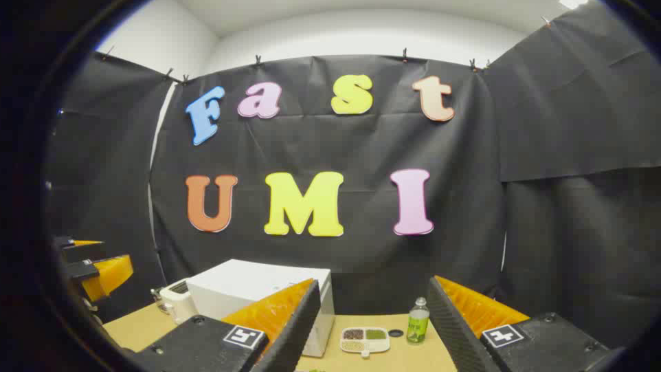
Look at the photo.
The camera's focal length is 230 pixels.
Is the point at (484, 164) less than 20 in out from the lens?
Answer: No.
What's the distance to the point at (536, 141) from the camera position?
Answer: Roughly 22.5 in.
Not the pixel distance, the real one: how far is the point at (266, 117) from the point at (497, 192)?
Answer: Roughly 45.6 in.
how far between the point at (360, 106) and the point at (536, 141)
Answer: Roughly 32.0 in.
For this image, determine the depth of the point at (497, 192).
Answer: Roughly 31.5 in.
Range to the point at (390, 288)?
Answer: Roughly 31.6 in.
